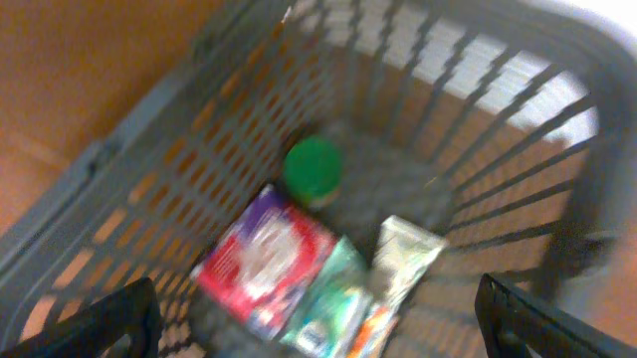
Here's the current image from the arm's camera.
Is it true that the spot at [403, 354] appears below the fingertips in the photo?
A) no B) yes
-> B
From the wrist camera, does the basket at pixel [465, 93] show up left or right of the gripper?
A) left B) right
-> B
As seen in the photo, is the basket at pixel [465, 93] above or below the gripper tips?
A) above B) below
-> A
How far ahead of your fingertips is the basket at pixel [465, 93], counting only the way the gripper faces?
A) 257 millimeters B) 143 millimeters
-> A
